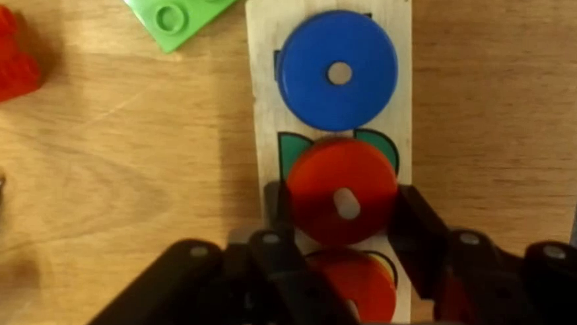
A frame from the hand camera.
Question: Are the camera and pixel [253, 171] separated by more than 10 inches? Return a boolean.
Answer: False

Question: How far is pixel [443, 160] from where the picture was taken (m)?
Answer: 0.187 metres.

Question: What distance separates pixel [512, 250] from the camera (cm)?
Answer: 20.1 centimetres.

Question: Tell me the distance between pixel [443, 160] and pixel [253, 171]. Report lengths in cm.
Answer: 7.2 centimetres.

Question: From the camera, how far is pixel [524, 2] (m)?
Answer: 0.174 metres.

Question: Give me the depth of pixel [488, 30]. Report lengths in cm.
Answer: 17.5 centimetres.

